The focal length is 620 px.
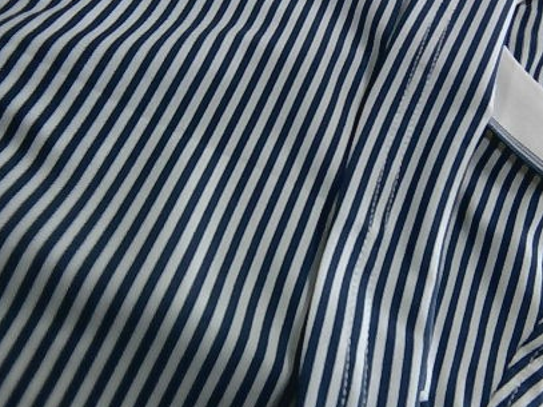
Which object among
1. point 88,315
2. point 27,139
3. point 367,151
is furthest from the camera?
point 367,151

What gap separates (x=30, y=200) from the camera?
19.8 cm

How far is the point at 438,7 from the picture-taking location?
0.26 metres

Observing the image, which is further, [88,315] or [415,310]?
[415,310]

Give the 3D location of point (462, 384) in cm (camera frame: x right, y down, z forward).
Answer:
(6.4, 6.1, 20.9)

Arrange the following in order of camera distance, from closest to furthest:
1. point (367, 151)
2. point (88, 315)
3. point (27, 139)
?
point (88, 315)
point (27, 139)
point (367, 151)

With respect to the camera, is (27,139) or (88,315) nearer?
(88,315)

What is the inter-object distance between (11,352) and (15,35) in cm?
11.0

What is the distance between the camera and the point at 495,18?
26.3 cm

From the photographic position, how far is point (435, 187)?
0.748ft

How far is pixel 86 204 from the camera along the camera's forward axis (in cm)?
20.3

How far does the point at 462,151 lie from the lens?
9.23 inches

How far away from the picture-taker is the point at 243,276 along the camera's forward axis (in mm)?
206

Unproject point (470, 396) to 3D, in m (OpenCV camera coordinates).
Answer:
(0.066, 0.064, 0.208)

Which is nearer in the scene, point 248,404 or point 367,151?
point 248,404

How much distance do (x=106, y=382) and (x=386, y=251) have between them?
0.10 meters

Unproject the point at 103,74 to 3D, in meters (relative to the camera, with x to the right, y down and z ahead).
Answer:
(-0.061, -0.047, 0.224)

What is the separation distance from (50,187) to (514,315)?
0.17 metres

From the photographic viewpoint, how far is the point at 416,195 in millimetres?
227

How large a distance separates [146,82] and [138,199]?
0.153 feet

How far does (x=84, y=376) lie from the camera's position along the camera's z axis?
0.18 meters

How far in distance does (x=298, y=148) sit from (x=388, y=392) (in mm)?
90

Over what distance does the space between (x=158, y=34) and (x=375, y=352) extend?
143 millimetres
